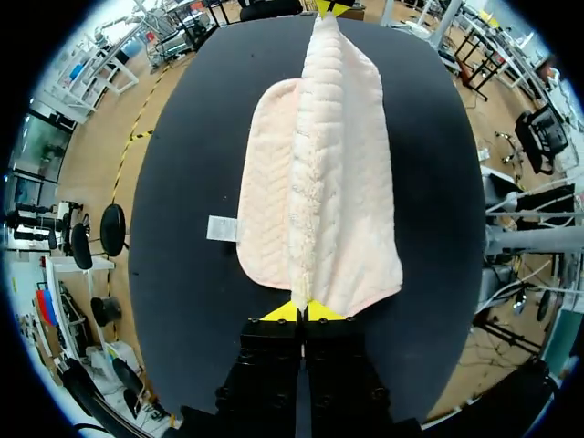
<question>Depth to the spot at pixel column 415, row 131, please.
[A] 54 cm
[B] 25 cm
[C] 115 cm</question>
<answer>B</answer>
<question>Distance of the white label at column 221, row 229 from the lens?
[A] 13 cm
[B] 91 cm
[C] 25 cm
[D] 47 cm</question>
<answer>C</answer>
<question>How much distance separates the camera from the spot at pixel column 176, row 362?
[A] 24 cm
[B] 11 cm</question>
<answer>A</answer>
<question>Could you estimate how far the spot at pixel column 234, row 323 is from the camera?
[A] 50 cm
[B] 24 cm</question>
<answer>B</answer>
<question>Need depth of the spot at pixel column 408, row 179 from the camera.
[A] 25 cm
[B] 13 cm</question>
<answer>A</answer>
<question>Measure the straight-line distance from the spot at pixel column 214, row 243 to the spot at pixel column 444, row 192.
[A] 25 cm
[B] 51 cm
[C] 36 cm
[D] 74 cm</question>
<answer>C</answer>
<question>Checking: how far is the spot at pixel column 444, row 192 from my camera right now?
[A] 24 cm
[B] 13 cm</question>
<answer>A</answer>
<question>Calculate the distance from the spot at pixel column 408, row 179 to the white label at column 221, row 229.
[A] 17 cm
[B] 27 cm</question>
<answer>B</answer>
